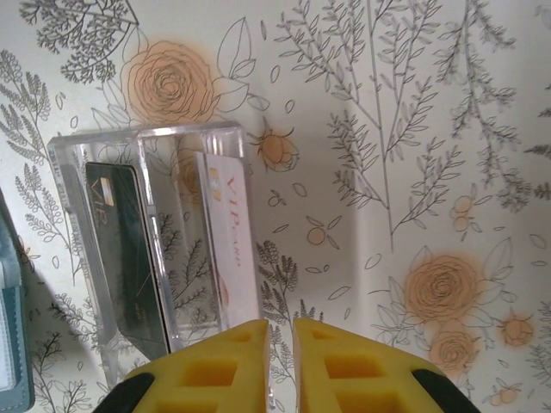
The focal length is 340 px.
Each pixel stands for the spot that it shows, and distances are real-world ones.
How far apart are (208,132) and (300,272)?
8.4cm

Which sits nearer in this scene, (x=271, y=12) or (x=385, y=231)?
(x=271, y=12)

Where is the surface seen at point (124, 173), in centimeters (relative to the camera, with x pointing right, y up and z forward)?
(-5.3, 1.1, 11.6)

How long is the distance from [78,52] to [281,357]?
181 millimetres

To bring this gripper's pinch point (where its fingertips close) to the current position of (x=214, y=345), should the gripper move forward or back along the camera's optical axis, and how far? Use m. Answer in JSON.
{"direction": "back", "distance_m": 0.019}

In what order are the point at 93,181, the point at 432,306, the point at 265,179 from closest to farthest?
the point at 93,181, the point at 265,179, the point at 432,306

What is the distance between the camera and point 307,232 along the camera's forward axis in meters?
0.17

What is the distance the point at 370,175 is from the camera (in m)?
0.17

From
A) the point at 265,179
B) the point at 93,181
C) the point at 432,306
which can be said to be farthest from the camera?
the point at 432,306

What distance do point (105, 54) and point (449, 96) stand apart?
0.16 meters

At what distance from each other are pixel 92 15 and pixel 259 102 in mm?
79

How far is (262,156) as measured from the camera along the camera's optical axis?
16.0 centimetres

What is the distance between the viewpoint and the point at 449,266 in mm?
180

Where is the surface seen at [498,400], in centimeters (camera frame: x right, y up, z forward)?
(13.5, -12.0, 20.4)

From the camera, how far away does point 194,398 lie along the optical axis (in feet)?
0.19

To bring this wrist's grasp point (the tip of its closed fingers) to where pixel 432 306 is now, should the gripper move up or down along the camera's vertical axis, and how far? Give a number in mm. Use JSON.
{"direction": "down", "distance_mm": 20}

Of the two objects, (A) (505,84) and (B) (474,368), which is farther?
(B) (474,368)

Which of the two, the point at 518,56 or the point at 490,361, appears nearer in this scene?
the point at 518,56

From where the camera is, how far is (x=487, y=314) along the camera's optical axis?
0.19 m

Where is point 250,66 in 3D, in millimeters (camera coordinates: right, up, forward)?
(-13, 63, 150)

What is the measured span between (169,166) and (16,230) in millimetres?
82

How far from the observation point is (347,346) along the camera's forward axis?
0.07 metres

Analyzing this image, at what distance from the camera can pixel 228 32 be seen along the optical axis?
5.76 inches

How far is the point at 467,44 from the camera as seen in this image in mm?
153

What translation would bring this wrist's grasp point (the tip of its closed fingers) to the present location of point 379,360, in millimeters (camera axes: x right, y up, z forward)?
(19, 4, -26)

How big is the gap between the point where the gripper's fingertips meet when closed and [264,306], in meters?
0.09

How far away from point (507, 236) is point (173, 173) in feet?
0.58
